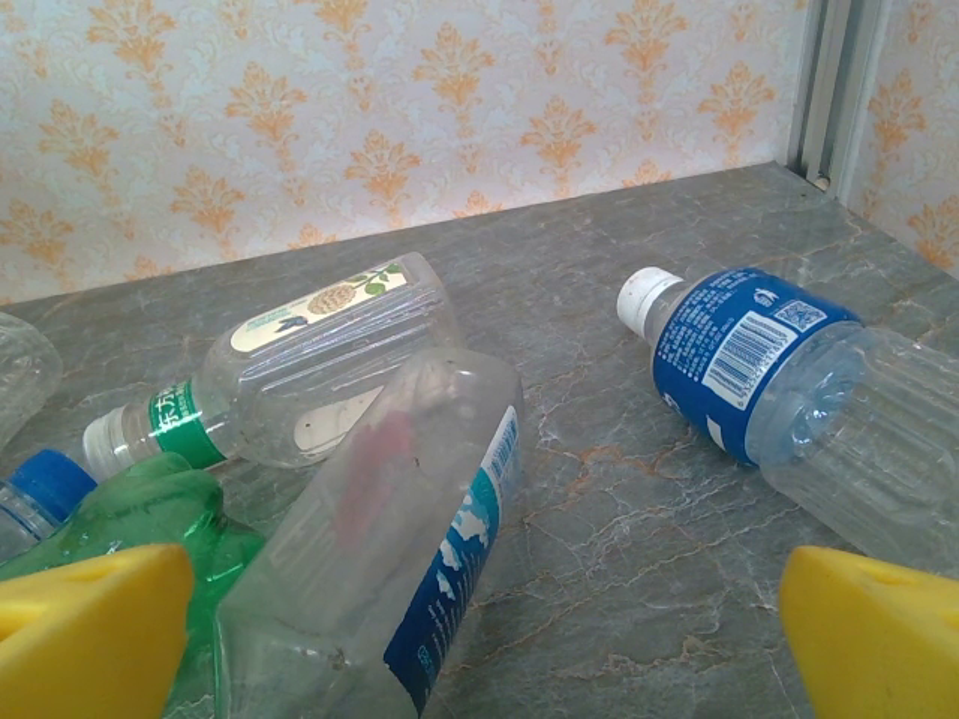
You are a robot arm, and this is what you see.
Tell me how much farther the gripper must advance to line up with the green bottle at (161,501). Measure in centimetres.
Around 7.0 centimetres to go.
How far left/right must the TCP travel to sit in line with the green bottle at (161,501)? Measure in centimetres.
My estimate is 9.9 centimetres to the left.
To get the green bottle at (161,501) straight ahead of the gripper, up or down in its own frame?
Shift down.
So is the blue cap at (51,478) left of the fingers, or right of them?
My answer: left.
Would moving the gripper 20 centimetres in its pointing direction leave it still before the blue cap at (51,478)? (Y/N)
N
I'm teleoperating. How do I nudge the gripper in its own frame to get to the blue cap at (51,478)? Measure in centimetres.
You'd move 16.2 centimetres to the left, 6.3 centimetres down and 10.5 centimetres forward.
